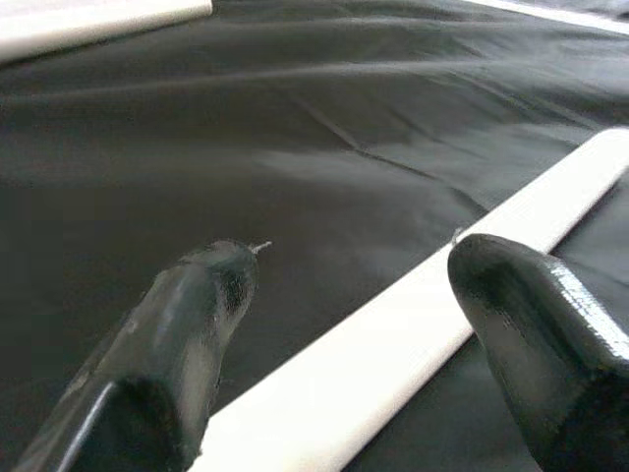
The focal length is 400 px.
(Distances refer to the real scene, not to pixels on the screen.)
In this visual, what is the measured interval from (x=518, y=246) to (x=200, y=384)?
0.068m

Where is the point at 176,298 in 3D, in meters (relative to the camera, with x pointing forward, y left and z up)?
(0.067, 0.024, -0.011)

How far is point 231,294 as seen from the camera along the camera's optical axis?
0.085m

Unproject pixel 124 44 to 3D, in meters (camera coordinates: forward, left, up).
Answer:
(0.410, 0.200, 0.196)

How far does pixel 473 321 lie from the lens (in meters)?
0.095

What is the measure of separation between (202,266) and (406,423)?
0.101 metres

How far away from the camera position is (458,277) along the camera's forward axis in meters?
0.100

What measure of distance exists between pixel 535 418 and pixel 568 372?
0.049 ft

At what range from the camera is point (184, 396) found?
63 millimetres

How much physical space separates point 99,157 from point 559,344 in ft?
0.943

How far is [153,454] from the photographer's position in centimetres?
6.2

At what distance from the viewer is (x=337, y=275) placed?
196mm

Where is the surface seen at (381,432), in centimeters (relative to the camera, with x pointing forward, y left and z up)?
(13.9, -2.2, -6.9)

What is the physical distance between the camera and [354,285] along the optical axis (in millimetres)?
190

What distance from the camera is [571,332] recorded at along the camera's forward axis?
61mm

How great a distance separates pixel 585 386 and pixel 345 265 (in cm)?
14.6

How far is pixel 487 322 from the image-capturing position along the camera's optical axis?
0.087 meters
